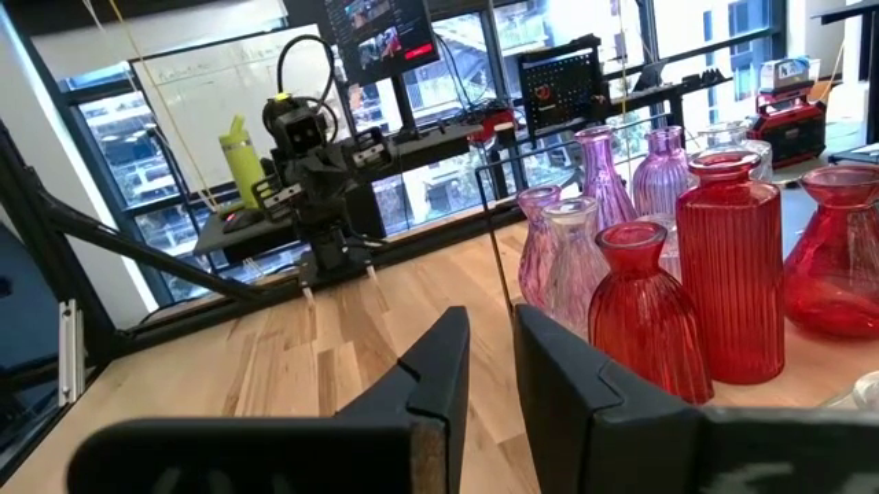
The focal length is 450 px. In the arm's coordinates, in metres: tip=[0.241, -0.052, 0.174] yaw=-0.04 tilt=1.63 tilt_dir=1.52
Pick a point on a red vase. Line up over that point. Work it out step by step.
Red vase: at (731, 207)
Spot straight below the gripper: below the image
Offset right in the image ≈ 0.136 m
Offset up in the image ≈ 0.133 m
Image right, in the arm's axes = (cos(yaw), sin(yaw)) = (cos(-0.04), sin(-0.04)) = (0.999, -0.040)
Image up, in the arm's axes = (-sin(yaw), cos(yaw)) = (0.040, 0.999)
Move = offset right × image right + offset up × image up = 0.136 × (0.999, -0.040) + 0.133 × (0.040, 0.999) = (0.141, 0.127) m
Goal = tip + move = (0.241, -0.052) + (0.141, 0.127) = (0.382, 0.075) m
Length of the move = √(0.141² + 0.127²) = 0.190 m
Lined up to begin with (within 0.02 m)? 0.190 ≥ 0.02, so no
